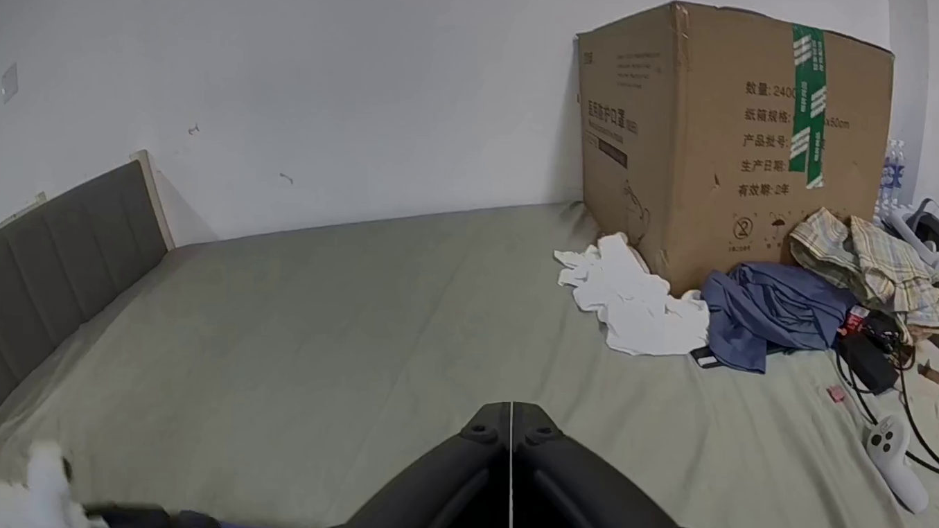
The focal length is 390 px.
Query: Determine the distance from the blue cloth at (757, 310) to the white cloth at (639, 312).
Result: approximately 187 mm
